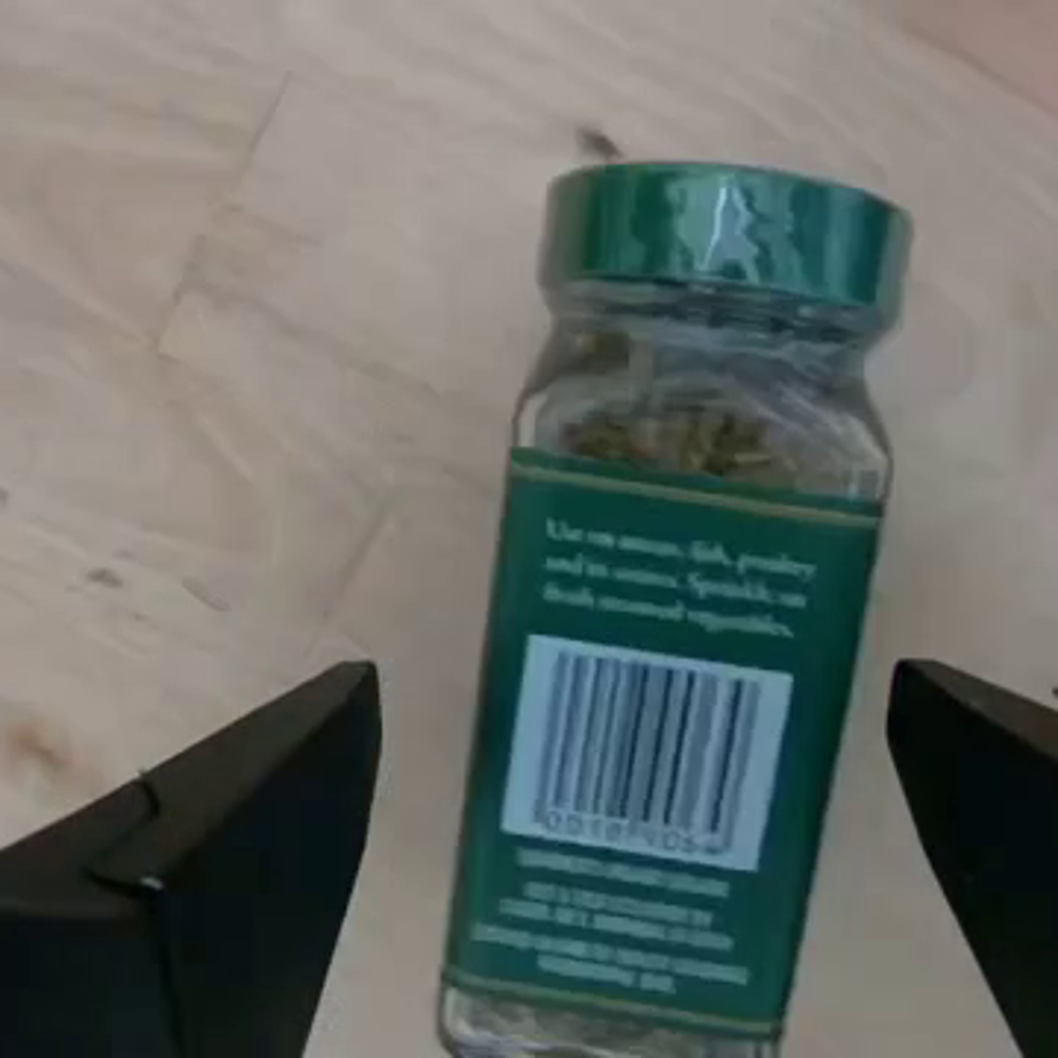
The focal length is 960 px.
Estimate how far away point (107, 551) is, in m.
0.156
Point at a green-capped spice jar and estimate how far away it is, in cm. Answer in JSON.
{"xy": [689, 601], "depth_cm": 10.2}
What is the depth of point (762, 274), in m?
0.101
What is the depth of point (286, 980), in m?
0.080
